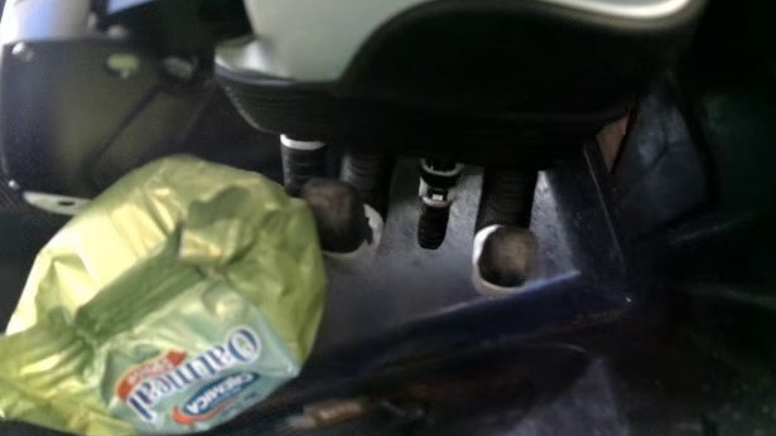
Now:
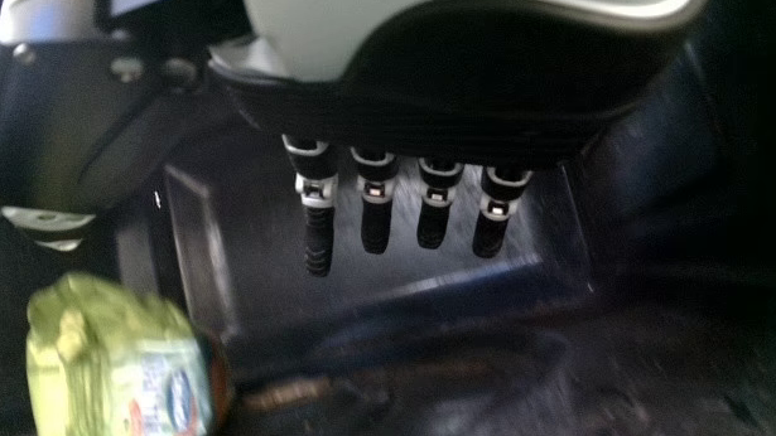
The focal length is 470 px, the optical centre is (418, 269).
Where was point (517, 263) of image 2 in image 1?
[557, 278]
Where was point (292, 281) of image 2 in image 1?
[339, 302]
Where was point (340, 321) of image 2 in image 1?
[385, 339]
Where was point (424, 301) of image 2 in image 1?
[466, 318]
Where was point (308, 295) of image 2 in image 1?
[355, 315]
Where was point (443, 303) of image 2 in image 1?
[484, 319]
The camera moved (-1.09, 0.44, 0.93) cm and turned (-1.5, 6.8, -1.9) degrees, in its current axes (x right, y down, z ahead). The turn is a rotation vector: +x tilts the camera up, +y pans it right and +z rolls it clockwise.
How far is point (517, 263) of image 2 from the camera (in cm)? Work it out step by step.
Same point in image 1: (557, 278)
Lens distortion: small
Without the rotation = (557, 278) rotated by (1.5, -6.8, 1.9) degrees = (498, 269)
Shift in x = 498 - 517 = -19 px
Pixels from centre = 498 - 418 = 80 px
Depth = (focal length × move right - pixels from centre × move ahead) / shift = (470 × (-1.09) - 80 × 0.93) / (-19) = (-512.3 - 74.4) / (-19) = -586.7 / (-19) = 30.9 cm
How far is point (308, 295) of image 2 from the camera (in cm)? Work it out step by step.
Same point in image 1: (355, 315)
Lens distortion: small
Without the rotation = (355, 315) rotated by (1.5, -6.8, 1.9) degrees = (296, 300)
Shift in x = 296 - 308 = -12 px
Pixels from centre = 296 - 418 = -122 px
Depth = (focal length × move right - pixels from centre × move ahead) / shift = (470 × (-1.09) - (-122) × 0.93) / (-12) = (-512.3 - (-113.46)) / (-12) = -398.84 / (-12) = 33.2 cm
